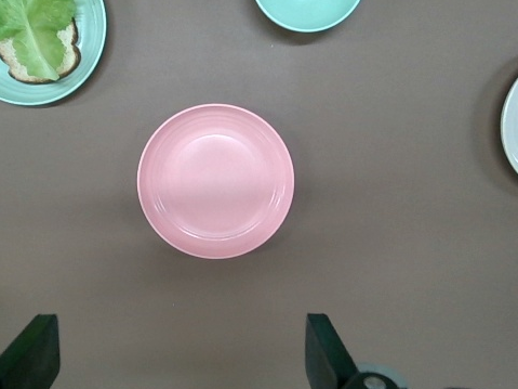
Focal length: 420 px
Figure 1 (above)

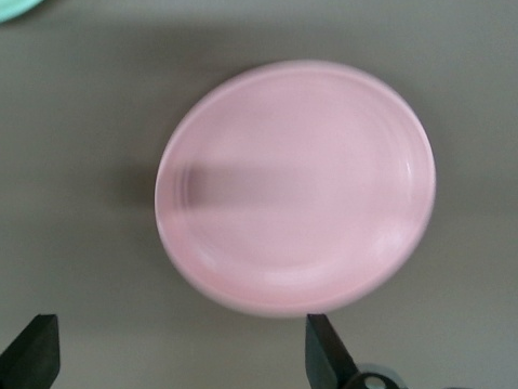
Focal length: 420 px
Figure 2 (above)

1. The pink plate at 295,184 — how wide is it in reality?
About 0.20 m
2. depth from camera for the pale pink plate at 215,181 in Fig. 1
About 0.55 m
